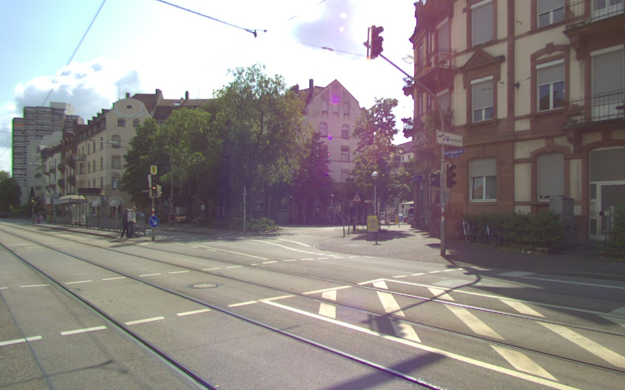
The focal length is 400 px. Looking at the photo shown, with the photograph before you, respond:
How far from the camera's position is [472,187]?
19.7 metres

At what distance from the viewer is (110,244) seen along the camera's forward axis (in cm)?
1893

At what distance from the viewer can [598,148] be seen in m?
15.9

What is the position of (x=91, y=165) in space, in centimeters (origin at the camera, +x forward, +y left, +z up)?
(7491, 4046, 519)

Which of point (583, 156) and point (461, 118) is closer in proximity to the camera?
point (583, 156)

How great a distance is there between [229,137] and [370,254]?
62.0ft

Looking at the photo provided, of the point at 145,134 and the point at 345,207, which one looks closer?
the point at 145,134

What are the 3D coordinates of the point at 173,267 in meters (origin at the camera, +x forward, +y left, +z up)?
(10.77, 3.71, -1.88)

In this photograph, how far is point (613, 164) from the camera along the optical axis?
51.0 feet

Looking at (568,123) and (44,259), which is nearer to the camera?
(44,259)

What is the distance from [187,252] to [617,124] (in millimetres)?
16804

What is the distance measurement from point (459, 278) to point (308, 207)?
49713mm

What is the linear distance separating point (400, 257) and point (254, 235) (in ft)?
45.3

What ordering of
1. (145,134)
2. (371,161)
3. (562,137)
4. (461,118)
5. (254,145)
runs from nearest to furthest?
1. (562,137)
2. (461,118)
3. (371,161)
4. (254,145)
5. (145,134)

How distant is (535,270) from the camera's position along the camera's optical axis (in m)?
10.5

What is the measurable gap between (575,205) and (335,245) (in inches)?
388

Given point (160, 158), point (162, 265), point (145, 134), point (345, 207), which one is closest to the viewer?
point (162, 265)

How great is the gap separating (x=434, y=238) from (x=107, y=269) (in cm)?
1477

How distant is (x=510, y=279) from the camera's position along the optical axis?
8.61 meters

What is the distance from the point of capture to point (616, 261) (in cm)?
1103

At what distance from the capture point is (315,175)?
166 feet

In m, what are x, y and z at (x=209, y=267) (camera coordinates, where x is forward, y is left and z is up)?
(10.82, 2.75, -1.89)

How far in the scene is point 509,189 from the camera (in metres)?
18.1
